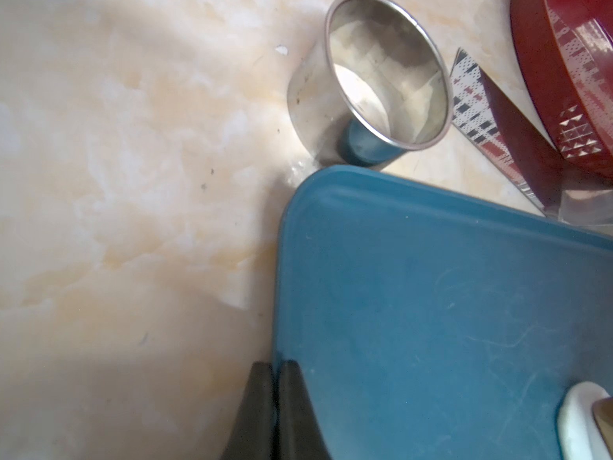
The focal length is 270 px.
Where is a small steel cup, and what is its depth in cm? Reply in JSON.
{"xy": [368, 96], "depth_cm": 15.4}
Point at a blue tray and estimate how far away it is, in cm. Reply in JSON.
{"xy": [452, 305], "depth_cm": 13.5}
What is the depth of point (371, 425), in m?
0.106
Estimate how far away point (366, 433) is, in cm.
10.5
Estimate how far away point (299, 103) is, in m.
0.125
